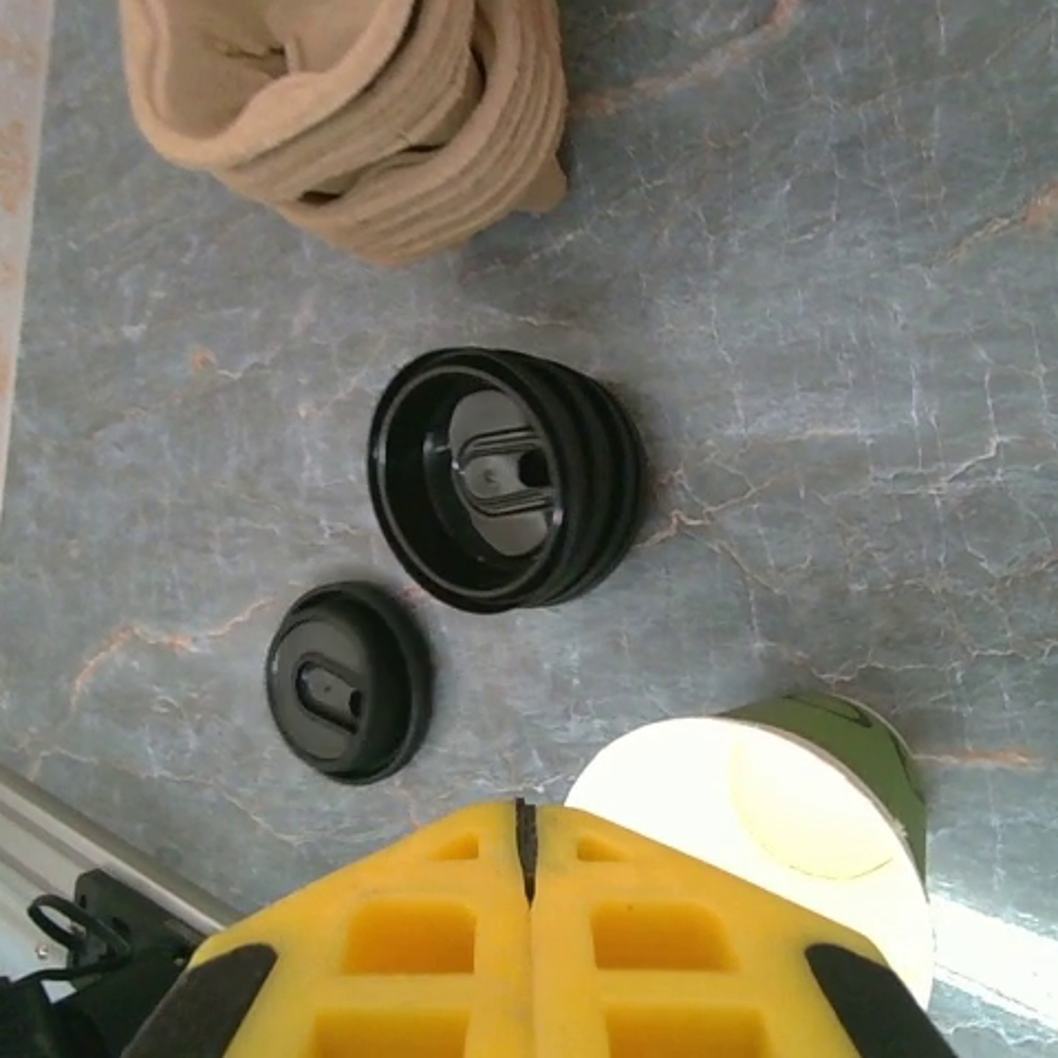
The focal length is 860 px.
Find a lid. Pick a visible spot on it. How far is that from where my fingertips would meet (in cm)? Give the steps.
Where the fingertips would meet: at (539, 846), depth ≈ 9.3 cm
Lid: at (347, 655), depth ≈ 36.3 cm
Forward = object depth - fingertip depth = 36.3 - 9.3 = 27.0 cm
Right of the fingertips ≈ -8.0 cm
Down from the fingertips ≈ 2.1 cm
Straight-line distance = √(forward² + right² + down²) = √(27.0² + (-8.0)² + 2.1²) = 28.2 cm
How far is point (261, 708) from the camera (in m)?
0.42
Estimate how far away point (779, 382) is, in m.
0.30
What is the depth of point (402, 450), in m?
0.31
